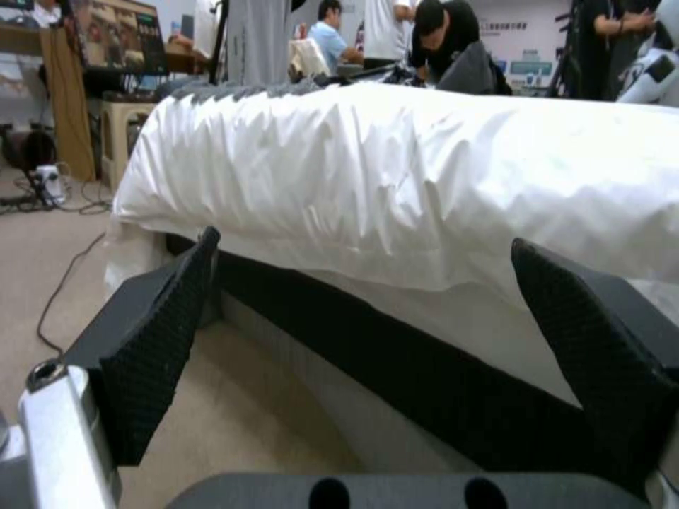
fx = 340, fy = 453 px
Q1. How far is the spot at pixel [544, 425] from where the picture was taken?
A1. 0.421 meters

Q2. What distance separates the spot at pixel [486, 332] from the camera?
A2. 0.426 meters

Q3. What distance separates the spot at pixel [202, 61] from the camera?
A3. 2.315 meters

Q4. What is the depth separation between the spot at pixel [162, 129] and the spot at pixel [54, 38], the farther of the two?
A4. 1.268 meters

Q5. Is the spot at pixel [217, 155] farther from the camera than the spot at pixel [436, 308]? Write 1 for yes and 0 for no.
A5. 1

